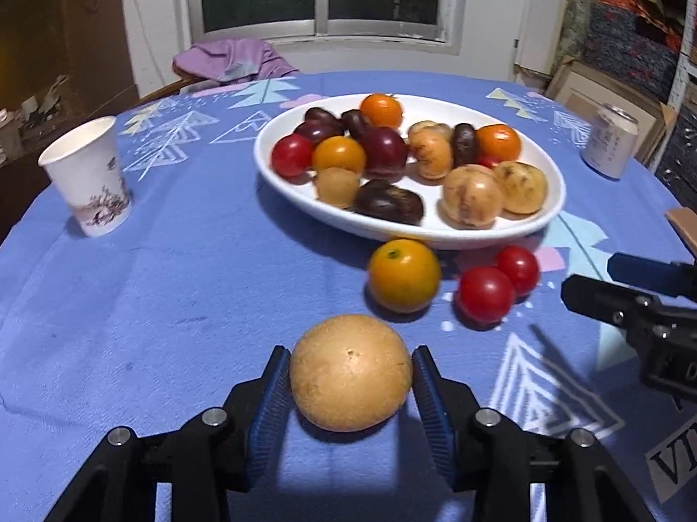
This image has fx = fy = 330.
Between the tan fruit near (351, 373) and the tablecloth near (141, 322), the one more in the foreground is the tan fruit.
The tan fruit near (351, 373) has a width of 4.4 cm.
